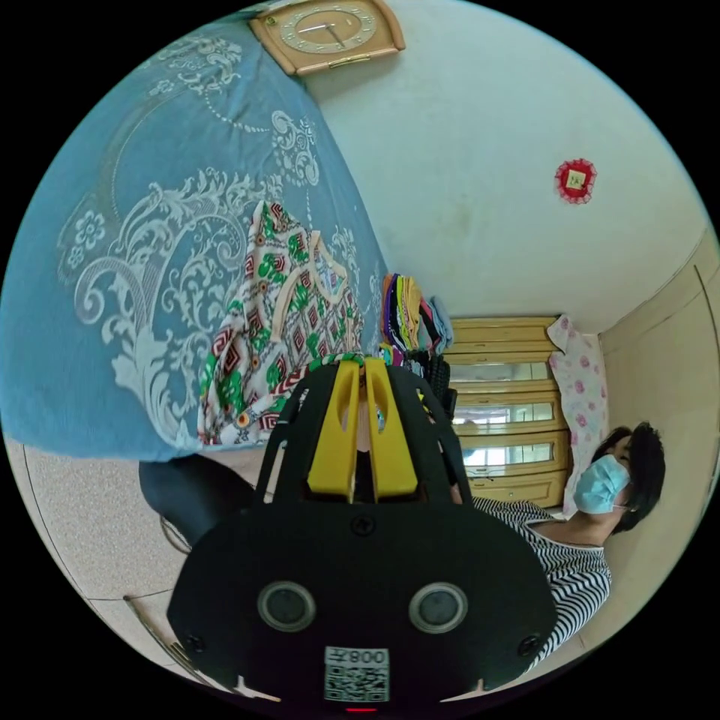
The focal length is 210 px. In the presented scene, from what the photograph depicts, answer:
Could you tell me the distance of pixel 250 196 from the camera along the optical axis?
32.8cm

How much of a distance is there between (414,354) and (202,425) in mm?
1771

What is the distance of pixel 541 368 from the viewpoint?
6.619ft

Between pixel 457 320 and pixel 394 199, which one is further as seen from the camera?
pixel 457 320

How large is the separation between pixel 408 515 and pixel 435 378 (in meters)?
1.65

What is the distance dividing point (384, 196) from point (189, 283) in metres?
1.22

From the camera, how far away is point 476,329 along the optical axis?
235.2 cm

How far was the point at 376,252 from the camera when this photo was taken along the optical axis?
52.74 inches

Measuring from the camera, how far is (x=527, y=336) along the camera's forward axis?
2123mm

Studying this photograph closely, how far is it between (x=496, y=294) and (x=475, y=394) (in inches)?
44.86

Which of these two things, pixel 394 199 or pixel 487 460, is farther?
pixel 487 460

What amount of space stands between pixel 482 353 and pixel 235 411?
2.55 meters

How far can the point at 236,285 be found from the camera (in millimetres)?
339

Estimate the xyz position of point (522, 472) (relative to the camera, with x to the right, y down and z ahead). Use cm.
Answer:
(184.8, 123.3, 184.1)

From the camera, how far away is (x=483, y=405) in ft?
7.14

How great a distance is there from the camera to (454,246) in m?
1.37

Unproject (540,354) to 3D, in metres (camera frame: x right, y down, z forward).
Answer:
(2.162, -0.138, 2.032)

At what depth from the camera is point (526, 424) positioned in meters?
1.97

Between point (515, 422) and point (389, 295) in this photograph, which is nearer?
point (389, 295)

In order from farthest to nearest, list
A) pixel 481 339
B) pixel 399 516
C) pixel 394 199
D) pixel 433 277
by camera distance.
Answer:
pixel 481 339, pixel 433 277, pixel 394 199, pixel 399 516

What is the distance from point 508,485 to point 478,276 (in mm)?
2297

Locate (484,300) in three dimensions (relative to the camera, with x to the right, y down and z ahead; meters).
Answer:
(1.359, -0.728, 2.063)

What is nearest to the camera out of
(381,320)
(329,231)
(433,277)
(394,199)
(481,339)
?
(329,231)
